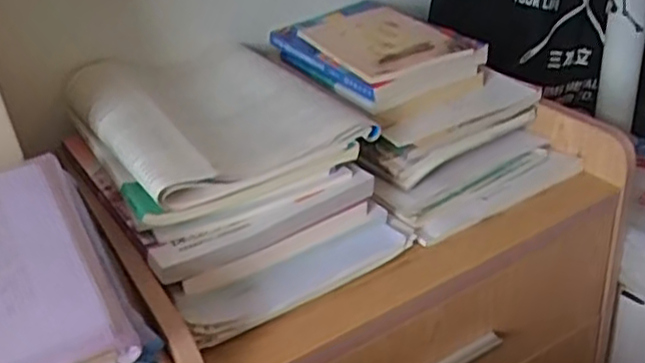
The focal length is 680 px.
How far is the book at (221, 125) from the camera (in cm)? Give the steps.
Opposite edges: (125, 198), (377, 123)
Real size ~ 27.3 cm
Size in the image = sqrt((377 - 125)**2 + (198 - 123)**2) = 263 px
Depth = focal length * real size / size in the image = 680 * 27.3 / 263 = 70.6 cm
